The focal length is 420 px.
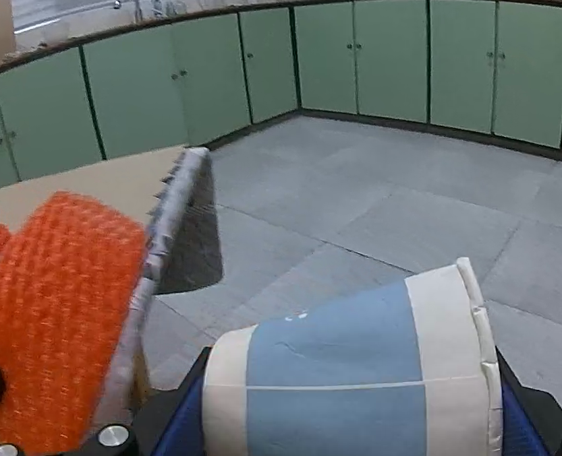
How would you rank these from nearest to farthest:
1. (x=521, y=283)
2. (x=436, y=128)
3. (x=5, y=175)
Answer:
1. (x=521, y=283)
2. (x=5, y=175)
3. (x=436, y=128)

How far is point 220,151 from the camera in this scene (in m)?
2.237

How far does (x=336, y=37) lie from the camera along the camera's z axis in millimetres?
2231

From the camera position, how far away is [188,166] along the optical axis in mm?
518

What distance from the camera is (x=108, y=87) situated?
1730 millimetres

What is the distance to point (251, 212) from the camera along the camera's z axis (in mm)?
1550

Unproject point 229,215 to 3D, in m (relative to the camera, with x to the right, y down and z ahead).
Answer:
(-0.195, -0.046, 1.552)

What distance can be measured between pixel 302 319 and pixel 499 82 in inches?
78.59

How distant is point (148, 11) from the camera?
2215 millimetres

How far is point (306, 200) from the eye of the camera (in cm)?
156.4

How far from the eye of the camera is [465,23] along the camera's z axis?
5.458 feet

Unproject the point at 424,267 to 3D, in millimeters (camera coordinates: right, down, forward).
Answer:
(397, 108, 1099)

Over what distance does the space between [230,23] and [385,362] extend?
7.667 ft

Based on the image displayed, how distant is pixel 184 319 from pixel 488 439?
1047 mm

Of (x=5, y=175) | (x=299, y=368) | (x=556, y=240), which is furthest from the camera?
(x=5, y=175)

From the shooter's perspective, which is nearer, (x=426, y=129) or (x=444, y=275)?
(x=444, y=275)

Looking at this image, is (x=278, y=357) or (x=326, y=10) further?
(x=326, y=10)

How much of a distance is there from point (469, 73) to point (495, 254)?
111.3cm

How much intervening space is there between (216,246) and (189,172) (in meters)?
0.246

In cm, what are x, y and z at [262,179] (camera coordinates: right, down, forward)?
(-8.2, -21.1, 181.2)

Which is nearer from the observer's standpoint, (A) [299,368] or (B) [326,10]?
(A) [299,368]

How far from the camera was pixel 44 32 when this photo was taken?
1.496m

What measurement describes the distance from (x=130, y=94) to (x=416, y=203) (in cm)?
138.7
